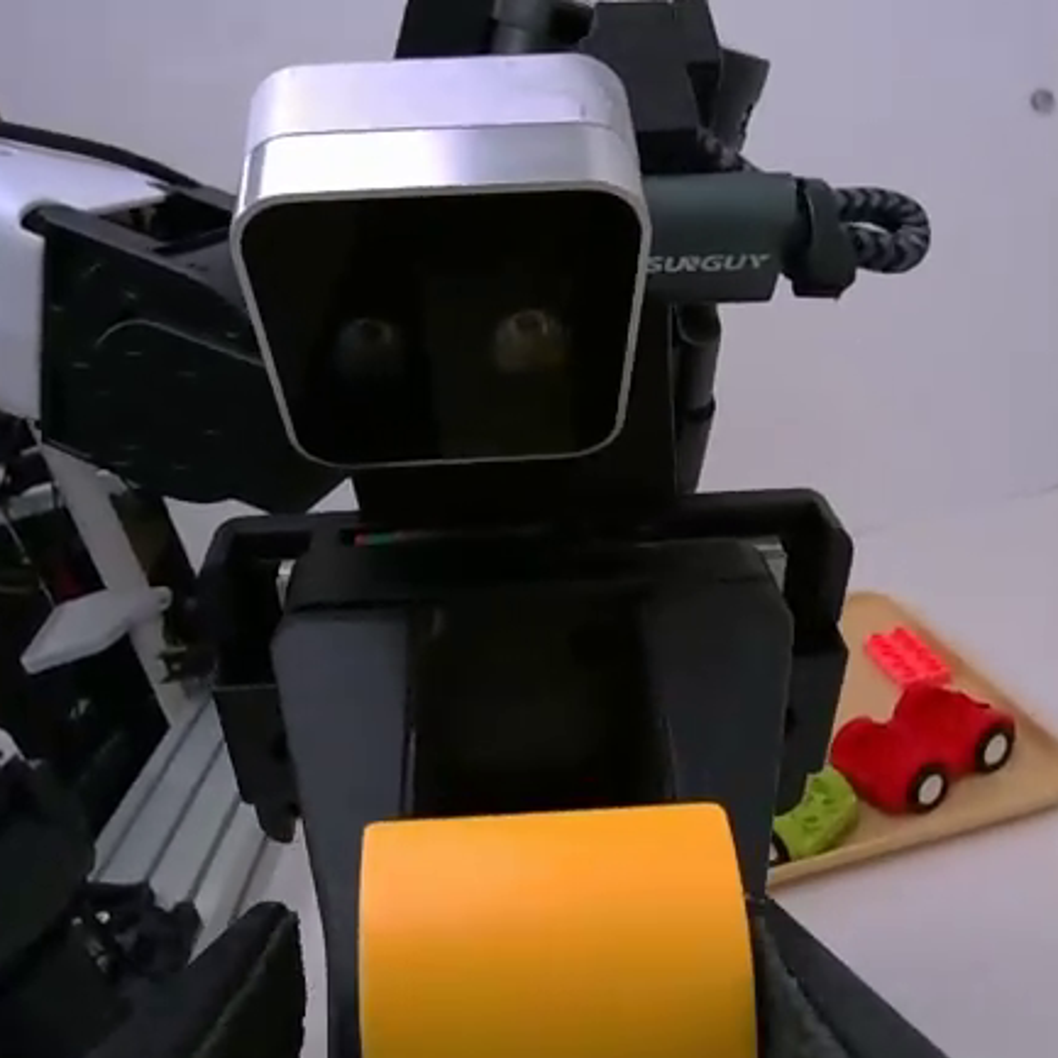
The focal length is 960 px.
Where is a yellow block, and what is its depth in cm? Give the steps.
Location: (558, 990)
Endpoints: (360, 989), (751, 989)
Apparent size = 751 − 360 = 391 px
True size ≈ 3.2 cm
Depth = focal length × true size ÷ apparent size = 960 × 3.2 ÷ 391 = 7.9 cm
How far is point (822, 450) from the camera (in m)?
0.805
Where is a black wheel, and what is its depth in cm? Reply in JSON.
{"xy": [927, 792], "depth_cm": 50.3}
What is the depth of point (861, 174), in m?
0.715
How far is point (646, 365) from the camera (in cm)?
13.1
